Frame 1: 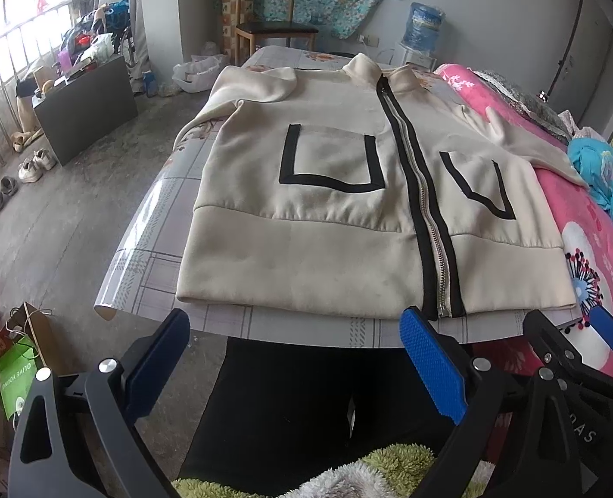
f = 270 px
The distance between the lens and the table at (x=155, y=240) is 0.233 m.
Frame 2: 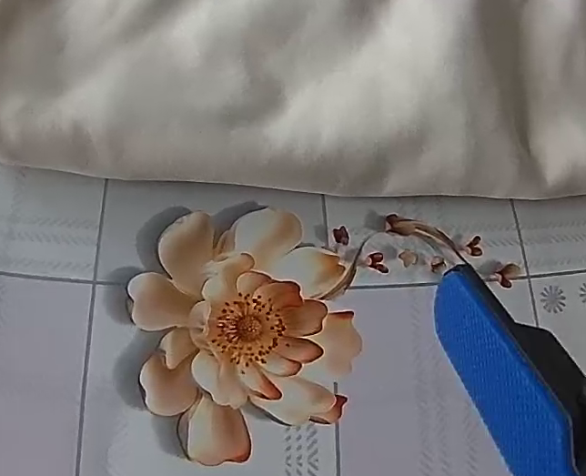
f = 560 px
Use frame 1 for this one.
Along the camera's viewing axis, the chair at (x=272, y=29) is 1.098 m out.
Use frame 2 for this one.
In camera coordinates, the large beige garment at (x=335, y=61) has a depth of 0.263 m.
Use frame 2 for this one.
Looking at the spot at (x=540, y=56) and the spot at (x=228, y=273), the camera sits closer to the spot at (x=228, y=273).
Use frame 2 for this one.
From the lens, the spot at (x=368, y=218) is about 0.265 m away.
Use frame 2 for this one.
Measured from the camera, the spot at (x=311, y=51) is 0.265 m away.
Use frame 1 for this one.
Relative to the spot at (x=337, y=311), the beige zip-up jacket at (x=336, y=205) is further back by 0.061 m.
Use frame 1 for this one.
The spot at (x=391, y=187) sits 0.290 m from the camera.
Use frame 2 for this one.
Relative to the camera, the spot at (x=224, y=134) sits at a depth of 0.244 m.
